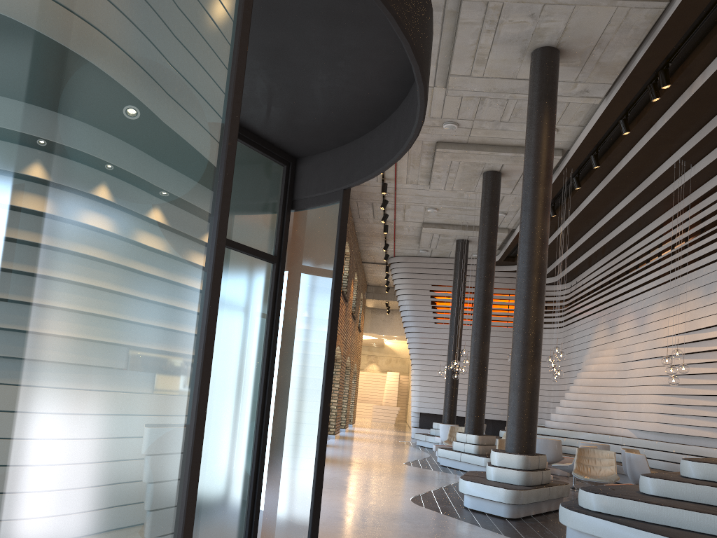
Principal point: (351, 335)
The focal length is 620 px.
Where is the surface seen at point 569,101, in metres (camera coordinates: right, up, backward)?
(3.34, 3.59, -9.46)

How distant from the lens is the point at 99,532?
1256 millimetres

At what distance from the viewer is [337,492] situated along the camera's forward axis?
7782 millimetres

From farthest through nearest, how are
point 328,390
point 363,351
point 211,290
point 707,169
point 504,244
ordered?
point 363,351
point 504,244
point 707,169
point 328,390
point 211,290

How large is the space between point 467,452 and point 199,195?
11.0 meters

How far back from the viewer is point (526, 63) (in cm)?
854

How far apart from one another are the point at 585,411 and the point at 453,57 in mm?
9050

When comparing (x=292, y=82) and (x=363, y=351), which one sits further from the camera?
(x=363, y=351)

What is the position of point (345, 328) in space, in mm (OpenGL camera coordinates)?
(-167, 220, -17826)

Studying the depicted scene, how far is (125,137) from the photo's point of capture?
131 cm

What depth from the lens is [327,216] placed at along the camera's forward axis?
12.6 feet

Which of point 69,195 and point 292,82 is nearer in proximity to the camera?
point 69,195

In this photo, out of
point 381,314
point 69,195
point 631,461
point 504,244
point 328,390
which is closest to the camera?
point 69,195

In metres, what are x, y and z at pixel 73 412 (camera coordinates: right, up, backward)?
(-0.56, -0.15, -1.24)

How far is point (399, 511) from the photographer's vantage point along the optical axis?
685 centimetres

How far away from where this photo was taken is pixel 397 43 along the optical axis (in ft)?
8.62

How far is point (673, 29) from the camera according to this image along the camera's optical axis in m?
7.43

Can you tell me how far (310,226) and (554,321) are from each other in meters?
16.9

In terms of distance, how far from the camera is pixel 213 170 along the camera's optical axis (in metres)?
1.42

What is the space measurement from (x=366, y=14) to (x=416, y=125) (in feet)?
1.68

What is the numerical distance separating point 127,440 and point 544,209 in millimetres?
7450

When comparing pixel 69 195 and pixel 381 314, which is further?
pixel 381 314

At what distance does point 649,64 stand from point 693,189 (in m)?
3.61
